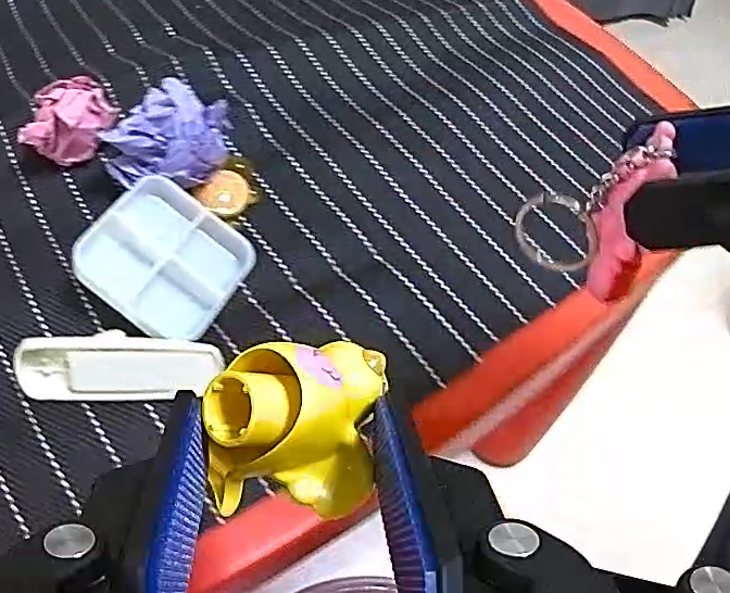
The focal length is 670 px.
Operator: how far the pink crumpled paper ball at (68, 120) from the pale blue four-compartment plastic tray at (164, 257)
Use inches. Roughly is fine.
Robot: About 3 inches
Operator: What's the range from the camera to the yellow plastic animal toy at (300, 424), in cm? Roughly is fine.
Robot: About 11 centimeters
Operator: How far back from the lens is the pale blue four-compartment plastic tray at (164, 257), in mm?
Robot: About 251 millimeters
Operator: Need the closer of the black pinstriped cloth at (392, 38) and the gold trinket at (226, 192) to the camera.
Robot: The gold trinket
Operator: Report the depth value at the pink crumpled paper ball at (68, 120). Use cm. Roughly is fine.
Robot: About 26 centimeters
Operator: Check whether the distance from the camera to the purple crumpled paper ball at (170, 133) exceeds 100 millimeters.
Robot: Yes
